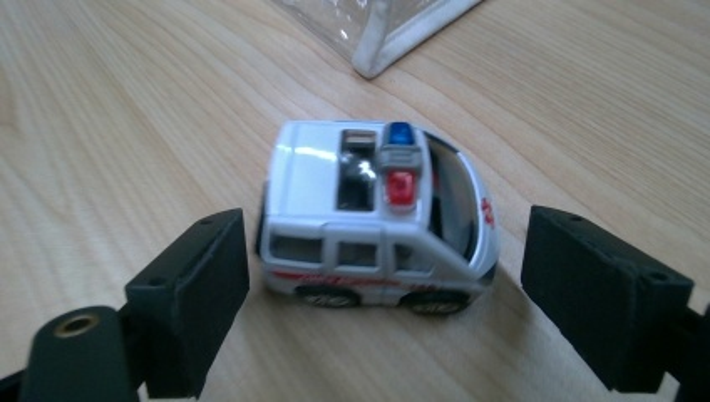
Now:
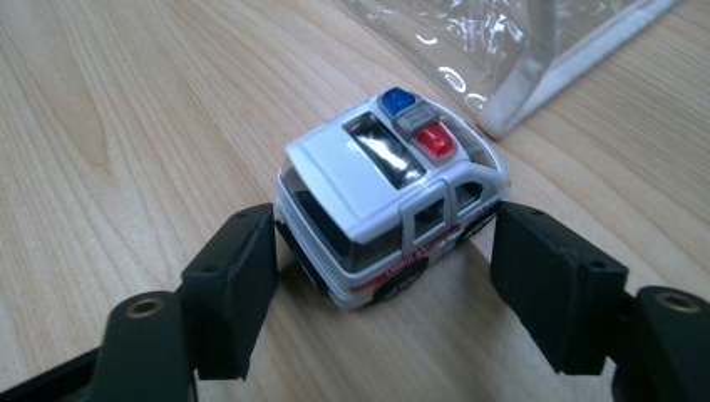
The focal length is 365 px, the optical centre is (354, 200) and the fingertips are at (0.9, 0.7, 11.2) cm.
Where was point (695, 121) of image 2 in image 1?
[543, 55]
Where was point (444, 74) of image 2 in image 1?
[327, 29]
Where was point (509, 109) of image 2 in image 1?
[372, 48]
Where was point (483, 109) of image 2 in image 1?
[354, 53]
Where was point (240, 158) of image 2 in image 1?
[139, 109]
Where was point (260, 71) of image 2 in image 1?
[163, 38]
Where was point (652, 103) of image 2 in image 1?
[508, 43]
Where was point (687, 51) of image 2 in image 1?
[541, 1]
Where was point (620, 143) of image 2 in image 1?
[478, 76]
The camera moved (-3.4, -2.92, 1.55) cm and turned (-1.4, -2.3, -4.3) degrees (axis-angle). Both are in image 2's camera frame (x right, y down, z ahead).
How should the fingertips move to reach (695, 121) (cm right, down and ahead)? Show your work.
Same point in image 1: (543, 55)
Lens distortion: small
With the camera's turn undone = (543, 55) rotated by (1.4, 2.3, 4.3) degrees = (575, 57)
Shift in x = 575 - 695 = -120 px
Pixels from centre = 575 - 354 = 221 px
Depth = (focal length · move right - pixels from centre · move ahead) / shift = (365 · (-3.4) - 221 · 1.55) / (-120) = (-1241 - 342.55) / (-120) = -1583.55 / (-120) = 13.2 cm
Right of the camera = (x - centre x) · depth / focal length = (695 - 354) · 13.2 / 365 = 12.3 cm
Down from the camera = (y - centre y) · depth / focal length = (121 - 200) · 13.2 / 365 = -2.9 cm
From the fingertips = (right, down, depth) - fingertips = (12.3, -2.9, 13.2) - (0.9, 0.7, 11.2) = (11.4, -3.6, 2.0) cm
Between the fingers? no
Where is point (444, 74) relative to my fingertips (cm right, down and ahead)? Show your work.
Same point in image 1: (327, 29)
Lens distortion: small
With the camera's turn undone = (327, 29) rotated by (1.4, 2.3, 4.3) degrees = (355, 17)
Shift in x = 355 - 444 = -89 px
Pixels from centre = 355 - 354 = 1 px
Depth = (focal length · move right - pixels from centre · move ahead) / shift = (365 · (-3.4) - 1 · 1.55) / (-89) = (-1241 - 1.55) / (-89) = -1242.55 / (-89) = 14.0 cm
Right of the camera = (x - centre x) · depth / focal length = (444 - 354) · 14.0 / 365 = 3.5 cm
Down from the camera = (y - centre y) · depth / focal length = (74 - 200) · 14.0 / 365 = -4.8 cm
From the fingertips = (right, down, depth) - fingertips = (3.5, -4.8, 14.0) - (0.9, 0.7, 11.2) = (2.6, -5.5, 2.8) cm
Between the fingers? no
